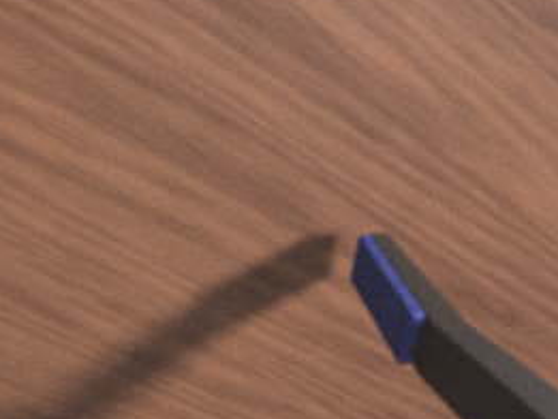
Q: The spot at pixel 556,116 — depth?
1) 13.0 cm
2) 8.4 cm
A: 1)
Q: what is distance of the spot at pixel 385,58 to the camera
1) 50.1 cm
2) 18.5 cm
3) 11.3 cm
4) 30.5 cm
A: 3)
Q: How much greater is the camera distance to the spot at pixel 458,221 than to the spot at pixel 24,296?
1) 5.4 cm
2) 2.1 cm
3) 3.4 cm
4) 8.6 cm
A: 2)
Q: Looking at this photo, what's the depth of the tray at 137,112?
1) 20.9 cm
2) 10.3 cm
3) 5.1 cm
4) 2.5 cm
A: 2)
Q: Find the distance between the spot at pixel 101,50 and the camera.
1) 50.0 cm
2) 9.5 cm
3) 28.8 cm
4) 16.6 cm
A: 2)
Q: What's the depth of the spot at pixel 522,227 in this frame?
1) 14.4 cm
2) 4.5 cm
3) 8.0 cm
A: 1)
